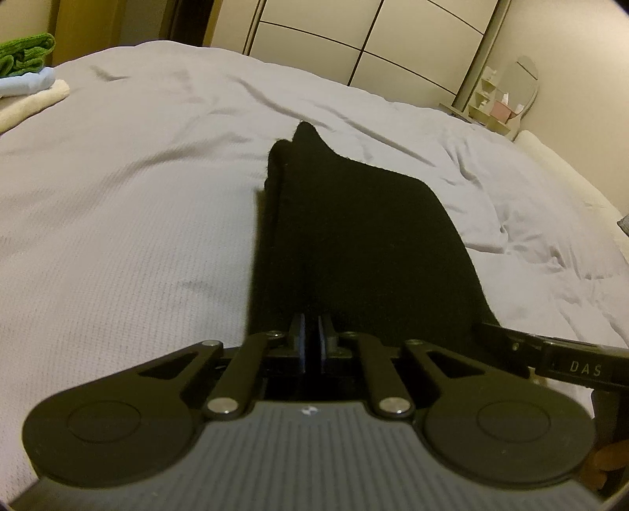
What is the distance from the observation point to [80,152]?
230mm

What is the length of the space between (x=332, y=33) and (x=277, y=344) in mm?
2188

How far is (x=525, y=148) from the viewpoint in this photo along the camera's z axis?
1.219 m

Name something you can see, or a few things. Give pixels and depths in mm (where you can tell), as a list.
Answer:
- mirror (517,80)
- black garment (354,236): 205 mm
- grey bedsheet (118,197): 201 mm

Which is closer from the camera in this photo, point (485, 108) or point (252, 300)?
point (252, 300)

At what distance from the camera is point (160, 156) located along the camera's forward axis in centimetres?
26.5

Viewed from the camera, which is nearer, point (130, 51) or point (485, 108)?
point (130, 51)

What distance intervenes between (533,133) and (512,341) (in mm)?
1868

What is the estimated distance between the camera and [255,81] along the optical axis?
2.054ft

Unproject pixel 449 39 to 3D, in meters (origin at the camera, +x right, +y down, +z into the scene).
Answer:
(1.057, -1.605, 1.593)

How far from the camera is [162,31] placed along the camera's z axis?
216.4 cm

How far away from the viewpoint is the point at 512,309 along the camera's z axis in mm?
272

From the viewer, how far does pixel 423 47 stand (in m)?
1.661

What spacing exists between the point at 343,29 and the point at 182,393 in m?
2.230

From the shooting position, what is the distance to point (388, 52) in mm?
1708

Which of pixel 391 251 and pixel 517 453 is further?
pixel 391 251

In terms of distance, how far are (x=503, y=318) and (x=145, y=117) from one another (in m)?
0.508

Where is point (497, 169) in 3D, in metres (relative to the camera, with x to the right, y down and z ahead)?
(0.509, -0.221, 0.657)
